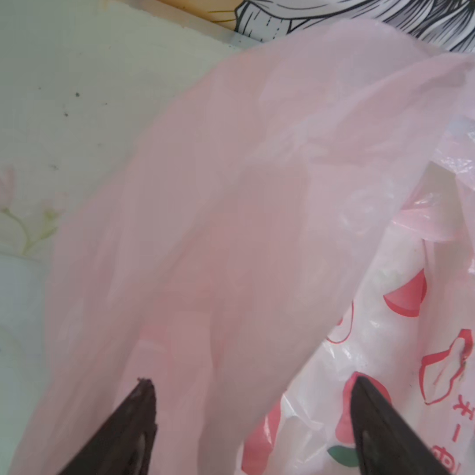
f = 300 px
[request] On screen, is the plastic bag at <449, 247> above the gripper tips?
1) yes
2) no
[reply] 1
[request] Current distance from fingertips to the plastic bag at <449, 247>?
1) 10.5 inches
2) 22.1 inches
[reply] 1
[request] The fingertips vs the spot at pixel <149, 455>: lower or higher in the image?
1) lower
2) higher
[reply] 2
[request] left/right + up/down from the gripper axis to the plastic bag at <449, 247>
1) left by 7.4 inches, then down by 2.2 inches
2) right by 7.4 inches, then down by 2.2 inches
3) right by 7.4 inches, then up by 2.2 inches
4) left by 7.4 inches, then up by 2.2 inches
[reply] 2
